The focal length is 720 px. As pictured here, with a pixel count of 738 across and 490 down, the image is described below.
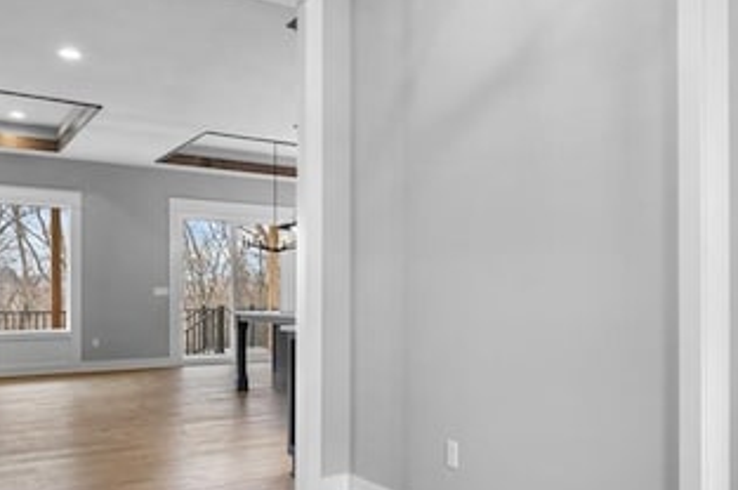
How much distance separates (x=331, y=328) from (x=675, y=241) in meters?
2.00

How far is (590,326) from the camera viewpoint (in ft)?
7.57

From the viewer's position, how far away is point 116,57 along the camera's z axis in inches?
249

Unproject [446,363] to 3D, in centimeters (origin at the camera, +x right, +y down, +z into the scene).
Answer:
(34, 51, 302)

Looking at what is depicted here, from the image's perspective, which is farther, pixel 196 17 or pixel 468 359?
pixel 196 17

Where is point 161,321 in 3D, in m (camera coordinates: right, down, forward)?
(-2.86, 1.11, 10.72)

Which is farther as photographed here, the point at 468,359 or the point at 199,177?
the point at 199,177

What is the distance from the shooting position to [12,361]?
9727 millimetres

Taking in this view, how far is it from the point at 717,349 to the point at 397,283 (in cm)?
169

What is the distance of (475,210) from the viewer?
2.88 meters

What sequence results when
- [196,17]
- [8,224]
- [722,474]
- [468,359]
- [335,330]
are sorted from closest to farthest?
[722,474]
[468,359]
[335,330]
[196,17]
[8,224]

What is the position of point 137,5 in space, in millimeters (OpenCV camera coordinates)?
(-1519, -1605, 5277)

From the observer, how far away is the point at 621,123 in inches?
87.5

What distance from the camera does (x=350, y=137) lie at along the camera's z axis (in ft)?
12.3

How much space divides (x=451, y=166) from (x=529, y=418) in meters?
1.10

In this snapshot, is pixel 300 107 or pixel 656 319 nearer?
pixel 656 319

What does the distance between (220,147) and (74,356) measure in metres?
3.36

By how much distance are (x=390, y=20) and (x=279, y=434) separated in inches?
125

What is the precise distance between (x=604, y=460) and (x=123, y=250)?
363 inches

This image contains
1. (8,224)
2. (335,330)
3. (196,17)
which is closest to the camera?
(335,330)

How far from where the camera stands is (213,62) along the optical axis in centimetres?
636

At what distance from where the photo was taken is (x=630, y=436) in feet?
7.04

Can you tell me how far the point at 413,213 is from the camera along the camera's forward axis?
10.7ft
